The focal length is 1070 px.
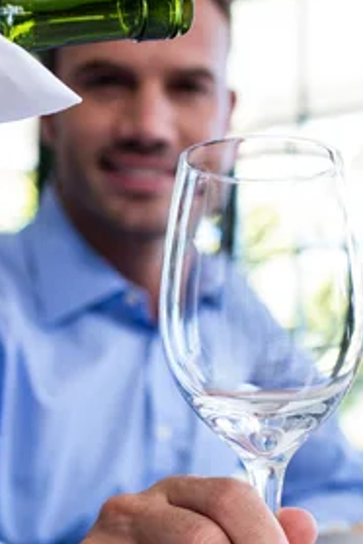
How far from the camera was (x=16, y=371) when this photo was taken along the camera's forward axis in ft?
3.47

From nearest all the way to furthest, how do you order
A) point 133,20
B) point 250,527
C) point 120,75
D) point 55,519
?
point 250,527 < point 133,20 < point 55,519 < point 120,75

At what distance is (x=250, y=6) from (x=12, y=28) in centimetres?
351

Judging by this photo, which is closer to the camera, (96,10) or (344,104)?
(96,10)

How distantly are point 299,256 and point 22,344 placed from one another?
0.67m

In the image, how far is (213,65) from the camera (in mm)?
1290

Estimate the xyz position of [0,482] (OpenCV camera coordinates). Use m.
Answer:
(-0.18, 0.20, 1.03)

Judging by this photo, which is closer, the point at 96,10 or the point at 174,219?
the point at 174,219

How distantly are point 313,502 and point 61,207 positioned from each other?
1.49 ft

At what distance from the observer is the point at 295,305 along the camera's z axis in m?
0.42

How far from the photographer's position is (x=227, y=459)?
117 centimetres

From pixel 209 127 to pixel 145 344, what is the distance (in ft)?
1.01

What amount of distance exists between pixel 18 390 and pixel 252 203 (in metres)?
0.67

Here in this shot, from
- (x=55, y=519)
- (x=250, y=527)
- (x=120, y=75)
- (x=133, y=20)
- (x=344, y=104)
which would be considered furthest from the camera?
(x=344, y=104)

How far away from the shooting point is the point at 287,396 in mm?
408

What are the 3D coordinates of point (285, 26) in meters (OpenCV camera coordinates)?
(0.37, -0.85, 3.85)

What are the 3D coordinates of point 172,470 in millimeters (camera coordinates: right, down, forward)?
(-10, 213, 1139)

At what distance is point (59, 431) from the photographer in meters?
1.06

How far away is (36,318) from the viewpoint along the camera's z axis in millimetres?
1131

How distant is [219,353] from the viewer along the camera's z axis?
16.1 inches

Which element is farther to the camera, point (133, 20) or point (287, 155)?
point (133, 20)

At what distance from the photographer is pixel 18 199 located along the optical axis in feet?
14.6

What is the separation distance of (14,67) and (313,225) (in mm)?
145
